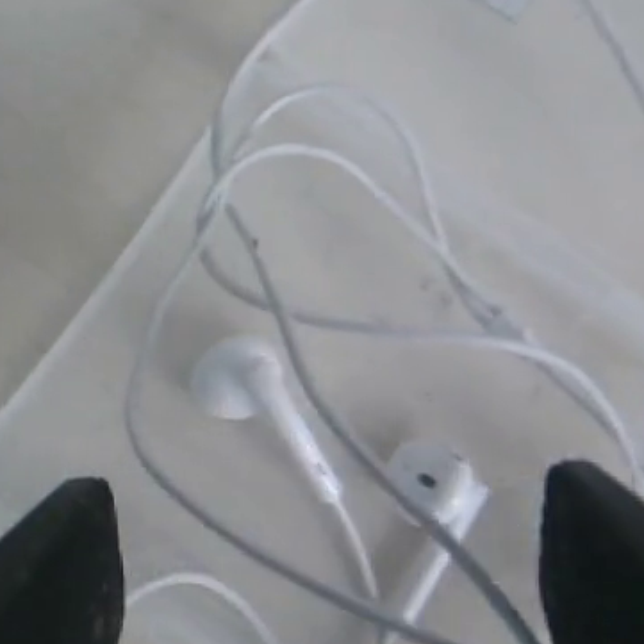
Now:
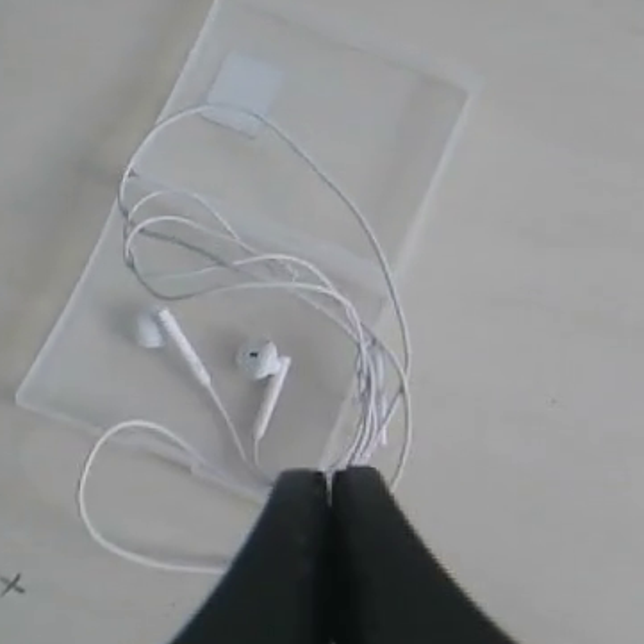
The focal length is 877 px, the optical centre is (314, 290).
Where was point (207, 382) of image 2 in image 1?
[336, 497]
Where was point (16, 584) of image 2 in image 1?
out of view
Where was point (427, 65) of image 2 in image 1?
out of view
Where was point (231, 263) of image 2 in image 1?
[411, 269]
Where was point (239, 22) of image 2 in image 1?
out of view
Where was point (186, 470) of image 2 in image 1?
out of view
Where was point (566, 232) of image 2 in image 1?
out of view
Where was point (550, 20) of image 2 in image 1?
out of view
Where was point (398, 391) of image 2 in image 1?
out of view
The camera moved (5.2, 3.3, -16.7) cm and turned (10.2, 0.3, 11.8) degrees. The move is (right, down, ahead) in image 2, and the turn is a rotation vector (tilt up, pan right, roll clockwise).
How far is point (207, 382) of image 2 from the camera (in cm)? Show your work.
Same point in image 1: (336, 497)
Lens distortion: small
With the camera's turn undone = (336, 497) rotated by (-10.2, -0.3, -11.8) degrees = (394, 661)
Disparity in y = 661 - 382 = 279 px
Pixels from centre = 661 - 290 = 371 px
Depth = (focal length * move down - pixels from centre * move ahead) / disparity = (877 * 3.3 - 371 * (-16.7)) / 279 = (2894.1 - (-6195.7)) / 279 = 9089.8 / 279 = 32.6 cm
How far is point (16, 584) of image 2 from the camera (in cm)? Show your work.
Same point in image 1: out of view, so can't triangulate
Depth: about 30.8 cm
